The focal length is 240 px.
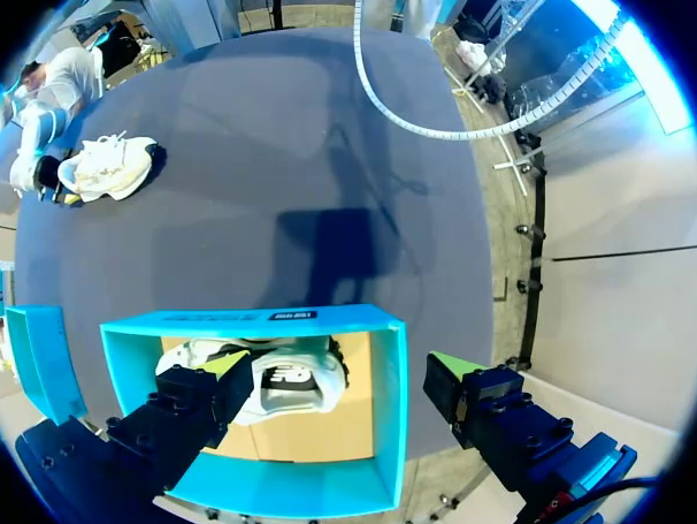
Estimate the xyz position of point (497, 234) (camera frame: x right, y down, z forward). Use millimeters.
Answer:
(895, -166, 1260)

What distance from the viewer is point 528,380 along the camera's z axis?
1.003 m

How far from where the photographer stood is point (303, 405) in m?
0.251

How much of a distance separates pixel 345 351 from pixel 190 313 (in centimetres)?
24.0

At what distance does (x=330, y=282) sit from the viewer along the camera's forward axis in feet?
1.165

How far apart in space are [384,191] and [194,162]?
333mm

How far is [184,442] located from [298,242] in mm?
322

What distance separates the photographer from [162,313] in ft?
0.952

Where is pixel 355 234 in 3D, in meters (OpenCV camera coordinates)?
(0.011, -0.041, 0.364)

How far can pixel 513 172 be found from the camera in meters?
1.316

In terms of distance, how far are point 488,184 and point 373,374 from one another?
1.400 meters

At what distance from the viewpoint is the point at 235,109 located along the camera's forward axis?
35.2 centimetres

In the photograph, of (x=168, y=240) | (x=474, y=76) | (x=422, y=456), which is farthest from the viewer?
(x=474, y=76)

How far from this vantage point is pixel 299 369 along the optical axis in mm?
294

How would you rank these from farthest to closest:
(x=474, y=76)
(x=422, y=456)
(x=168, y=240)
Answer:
(x=474, y=76)
(x=422, y=456)
(x=168, y=240)

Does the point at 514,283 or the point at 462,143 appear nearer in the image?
the point at 462,143

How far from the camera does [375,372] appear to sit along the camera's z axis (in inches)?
13.14

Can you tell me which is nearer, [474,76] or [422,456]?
[422,456]

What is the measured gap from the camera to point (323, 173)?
36.4 cm

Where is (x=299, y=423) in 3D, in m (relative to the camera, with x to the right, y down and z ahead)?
(-0.078, 0.264, 0.330)

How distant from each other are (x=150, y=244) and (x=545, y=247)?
5.947 ft

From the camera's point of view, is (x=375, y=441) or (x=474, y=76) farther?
(x=474, y=76)

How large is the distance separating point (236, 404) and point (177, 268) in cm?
34.2
